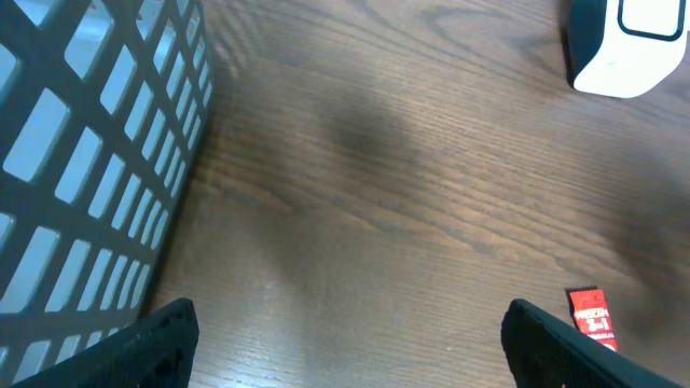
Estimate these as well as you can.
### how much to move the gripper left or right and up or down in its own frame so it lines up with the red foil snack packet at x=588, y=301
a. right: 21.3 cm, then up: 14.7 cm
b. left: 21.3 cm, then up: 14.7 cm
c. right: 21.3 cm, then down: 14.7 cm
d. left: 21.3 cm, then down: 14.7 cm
c.

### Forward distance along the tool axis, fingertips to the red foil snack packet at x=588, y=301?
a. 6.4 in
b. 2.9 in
a.

